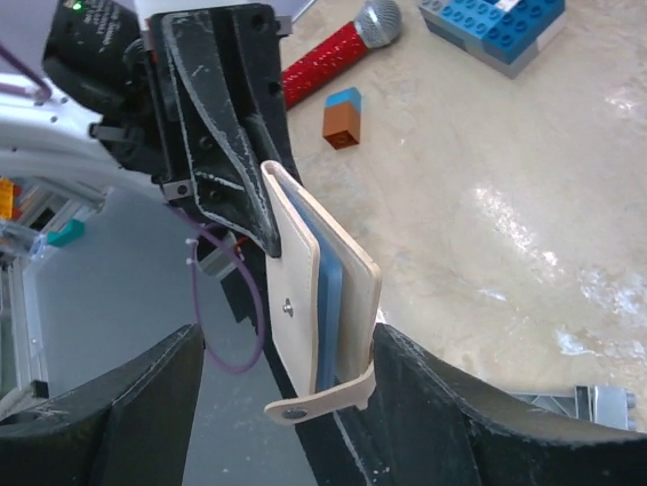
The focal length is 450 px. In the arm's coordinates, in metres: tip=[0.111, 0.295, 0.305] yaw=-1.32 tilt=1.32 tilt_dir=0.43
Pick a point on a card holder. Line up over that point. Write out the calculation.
Card holder: pixel (293, 272)
Going straight down, the gripper lands at: (347, 357)
Gap right in the picture ≈ -0.011 m
Gap up in the picture ≈ 0.033 m
Picture right, in the arm's axes = (cos(yaw), sin(yaw)) = (cos(-1.32), sin(-1.32)) = (0.248, -0.969)
Picture up, in the arm's axes = (-sin(yaw), cos(yaw)) = (0.969, 0.248)
Move = gap right * picture right + gap up * picture up = -0.011 * (0.248, -0.969) + 0.033 * (0.969, 0.248) = (0.029, 0.019) m
Target = tip + move = (0.111, 0.295) + (0.029, 0.019) = (0.140, 0.314) m
Distance to move = sqrt(0.029^2 + 0.019^2) = 0.035 m
Lined up before the move (within 0.02 m)? 0.035 >= 0.02, so no
